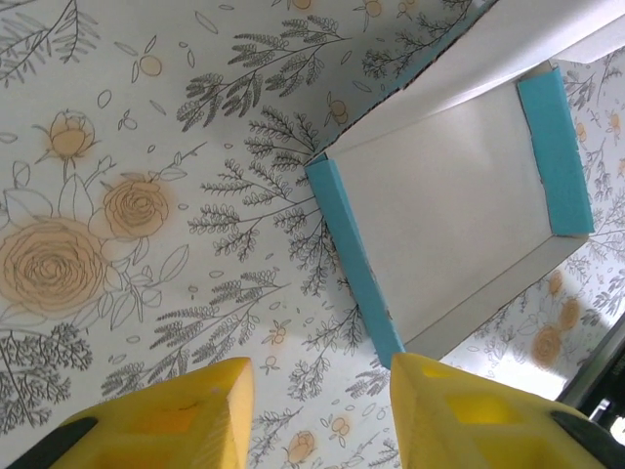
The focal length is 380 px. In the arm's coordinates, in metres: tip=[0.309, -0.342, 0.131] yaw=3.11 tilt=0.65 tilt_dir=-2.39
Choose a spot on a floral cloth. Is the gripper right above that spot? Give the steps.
Floral cloth: at (168, 249)
Where the gripper would land: (216, 301)
Error right in the image ≈ -0.023 m
Error up in the image ≈ 0.027 m
Image right, in the arm's axes = (cos(yaw), sin(yaw)) = (cos(3.11), sin(3.11)) = (-1.000, 0.032)
Image up, in the arm's axes = (-sin(yaw), cos(yaw)) = (-0.032, -1.000)
Move = error right × image right + error up × image up = -0.023 × (-1.000, 0.032) + 0.027 × (-0.032, -1.000) = (0.022, -0.028) m
New position = tip + move = (0.309, -0.342) + (0.022, -0.028) = (0.331, -0.370) m
Distance to move = √(0.022² + (-0.028)²) = 0.036 m
Lined up (within 0.02 m)? 0.036 ≥ 0.02, so no
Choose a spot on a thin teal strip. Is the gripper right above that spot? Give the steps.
Thin teal strip: at (543, 95)
Where the gripper would land: (216, 301)
Error right in the image ≈ 0.236 m
Error up in the image ≈ 0.134 m
Image right, in the arm's axes = (cos(yaw), sin(yaw)) = (cos(3.11), sin(3.11)) = (-1.000, 0.032)
Image up, in the arm's axes = (-sin(yaw), cos(yaw)) = (-0.032, -1.000)
Move = error right × image right + error up × image up = 0.236 × (-1.000, 0.032) + 0.134 × (-0.032, -1.000) = (-0.240, -0.126) m
New position = tip + move = (0.309, -0.342) + (-0.240, -0.126) = (0.069, -0.468) m
Distance to move = √((-0.240)² + (-0.126)²) = 0.271 m
Lined up (within 0.02 m)? 0.271 ≥ 0.02, so no
